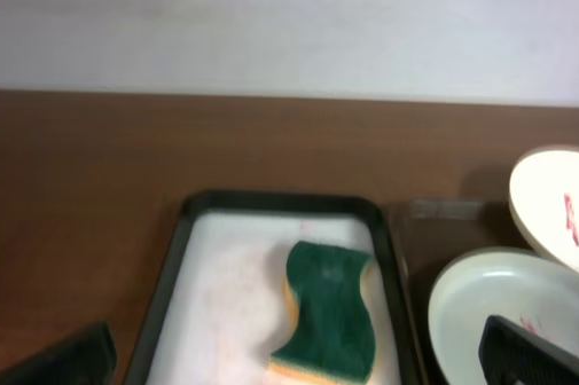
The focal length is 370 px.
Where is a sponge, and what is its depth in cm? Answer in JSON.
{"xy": [326, 355], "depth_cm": 25.6}
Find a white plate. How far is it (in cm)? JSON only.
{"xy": [509, 284], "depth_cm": 34.4}
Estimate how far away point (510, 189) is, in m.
0.392
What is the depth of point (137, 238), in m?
0.366
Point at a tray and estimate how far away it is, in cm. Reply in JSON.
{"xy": [239, 229], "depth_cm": 36.7}
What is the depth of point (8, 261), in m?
0.338
